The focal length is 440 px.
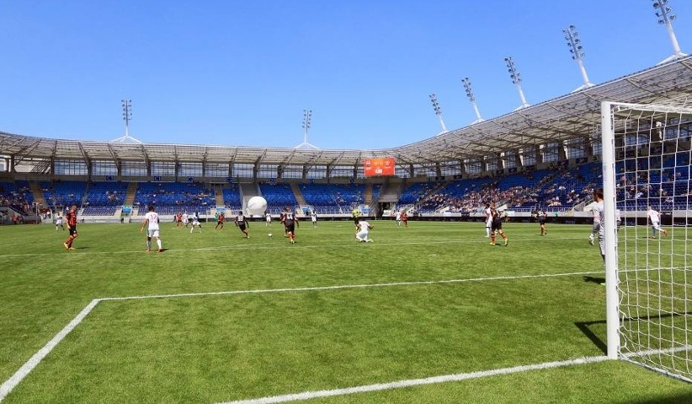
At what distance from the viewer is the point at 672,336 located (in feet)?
19.1

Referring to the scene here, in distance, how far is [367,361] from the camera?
4964mm

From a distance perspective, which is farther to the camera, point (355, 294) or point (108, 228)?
point (108, 228)

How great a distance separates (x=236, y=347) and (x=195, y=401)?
1475mm

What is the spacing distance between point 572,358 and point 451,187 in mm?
69723

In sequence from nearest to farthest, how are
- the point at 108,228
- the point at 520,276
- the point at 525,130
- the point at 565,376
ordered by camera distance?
the point at 565,376
the point at 520,276
the point at 108,228
the point at 525,130

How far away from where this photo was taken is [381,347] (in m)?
5.42

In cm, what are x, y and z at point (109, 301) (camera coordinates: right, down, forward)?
(-436, 184, 817)

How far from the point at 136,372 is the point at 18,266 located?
435 inches

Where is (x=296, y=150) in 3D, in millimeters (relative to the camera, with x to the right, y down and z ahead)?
(-7628, -7961, 68407)

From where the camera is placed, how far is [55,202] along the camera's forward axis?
2529 inches

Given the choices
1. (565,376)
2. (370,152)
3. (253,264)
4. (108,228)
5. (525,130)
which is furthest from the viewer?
(370,152)

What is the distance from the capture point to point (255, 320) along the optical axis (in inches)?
268

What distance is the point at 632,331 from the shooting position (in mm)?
6062

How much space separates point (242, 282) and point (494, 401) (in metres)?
7.13

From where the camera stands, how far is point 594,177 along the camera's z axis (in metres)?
49.2

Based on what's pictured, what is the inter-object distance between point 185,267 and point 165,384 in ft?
28.9

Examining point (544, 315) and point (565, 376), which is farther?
point (544, 315)

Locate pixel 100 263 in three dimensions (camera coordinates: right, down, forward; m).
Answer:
(-7.64, 1.91, 13.75)

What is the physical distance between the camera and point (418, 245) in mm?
19675

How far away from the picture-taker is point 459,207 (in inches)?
2505

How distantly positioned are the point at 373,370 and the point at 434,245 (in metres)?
15.3

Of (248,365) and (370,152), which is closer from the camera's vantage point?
(248,365)
